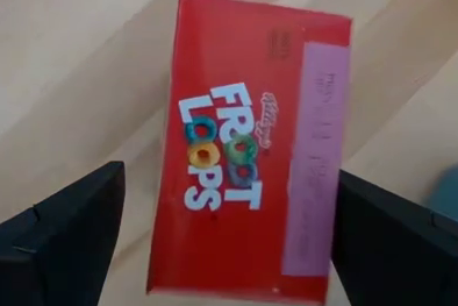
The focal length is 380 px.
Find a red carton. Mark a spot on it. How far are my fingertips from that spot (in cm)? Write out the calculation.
Where the fingertips would meet: at (217, 178), depth ~ 11.0 cm
Red carton: at (260, 64), depth ~ 8.6 cm
Forward = object depth - fingertip depth = 8.6 - 11.0 = -2.4 cm
Right of the fingertips ~ 0.8 cm
Down from the fingertips ~ -3.0 cm
Total distance = sqrt(forward**2 + right**2 + down**2) = sqrt((-2.4)**2 + 0.8**2 + (-3.0)**2) = 3.9 cm
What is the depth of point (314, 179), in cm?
8.6
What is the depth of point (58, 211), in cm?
7.3
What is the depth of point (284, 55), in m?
0.087
